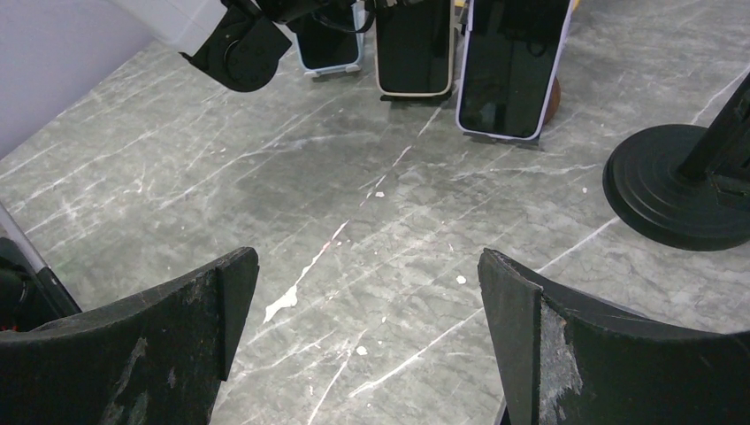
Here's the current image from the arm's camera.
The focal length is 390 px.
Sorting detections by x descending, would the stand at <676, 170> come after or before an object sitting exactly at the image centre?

before

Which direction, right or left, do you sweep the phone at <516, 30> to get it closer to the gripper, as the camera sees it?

left

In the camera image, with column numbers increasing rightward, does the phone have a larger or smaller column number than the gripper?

larger

